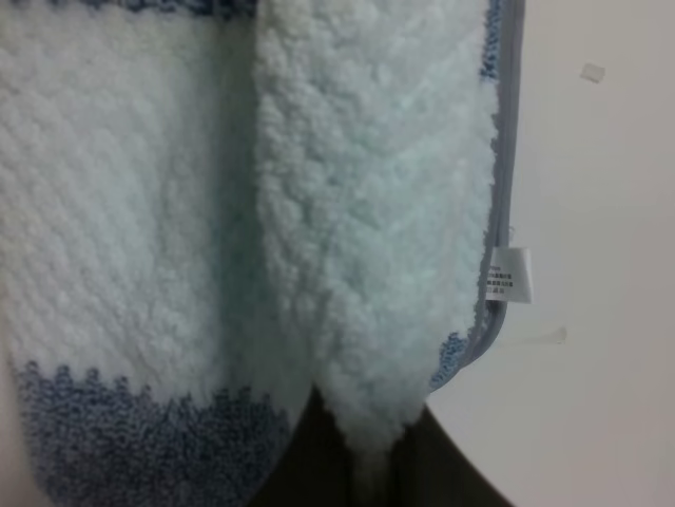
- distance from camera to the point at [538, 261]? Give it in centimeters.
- 26.3 cm.
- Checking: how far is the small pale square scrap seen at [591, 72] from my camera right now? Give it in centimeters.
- 24.4 cm.
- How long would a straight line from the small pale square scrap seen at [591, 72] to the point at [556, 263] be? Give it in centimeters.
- 7.6 cm.
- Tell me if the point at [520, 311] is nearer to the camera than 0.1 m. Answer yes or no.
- No.
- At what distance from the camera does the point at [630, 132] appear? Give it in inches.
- 10.2 in.
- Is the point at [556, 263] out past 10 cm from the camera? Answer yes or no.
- Yes.
